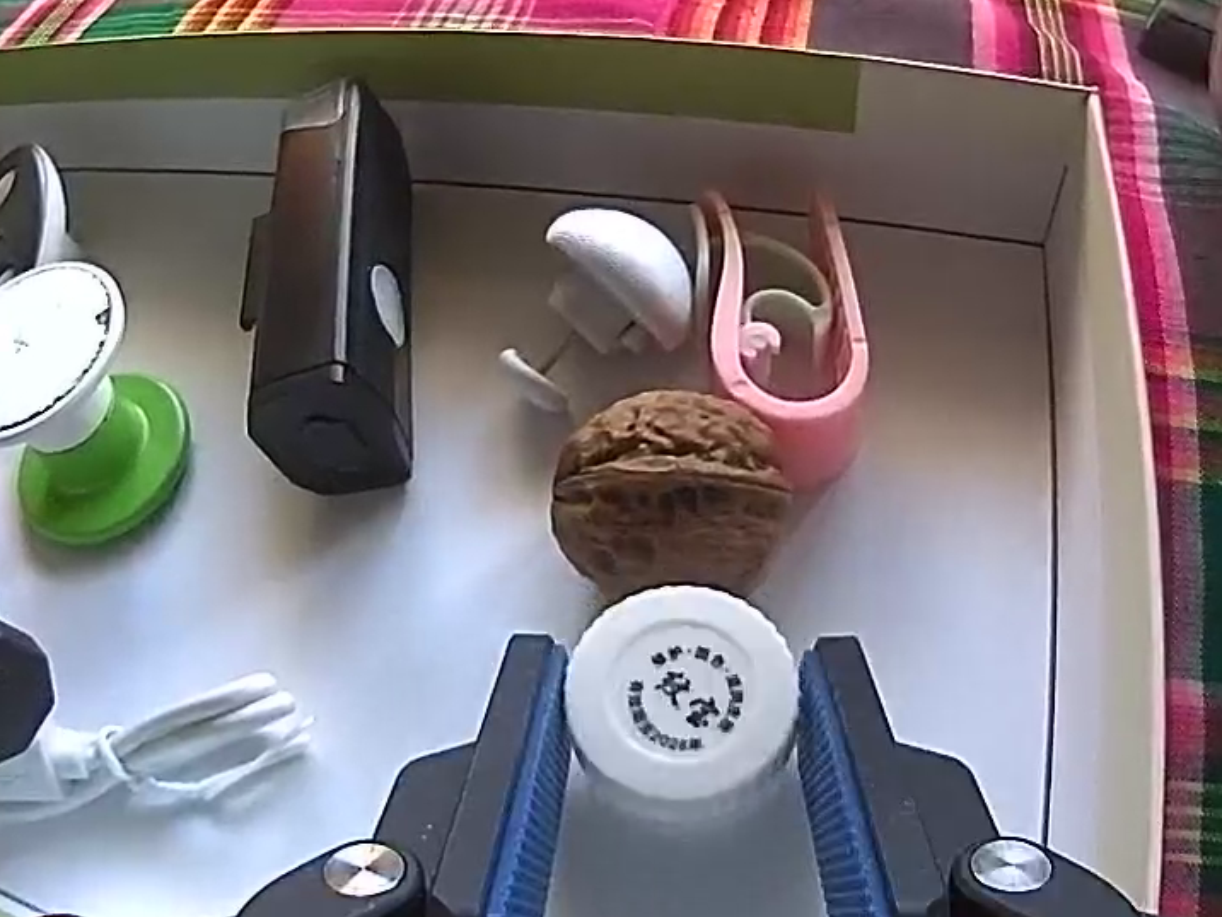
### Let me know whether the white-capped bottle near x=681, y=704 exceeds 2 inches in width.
no

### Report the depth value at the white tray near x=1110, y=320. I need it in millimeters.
130 millimeters

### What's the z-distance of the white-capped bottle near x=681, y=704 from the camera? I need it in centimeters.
11.1 centimeters

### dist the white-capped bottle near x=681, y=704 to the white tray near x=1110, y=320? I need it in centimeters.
7.4 centimeters

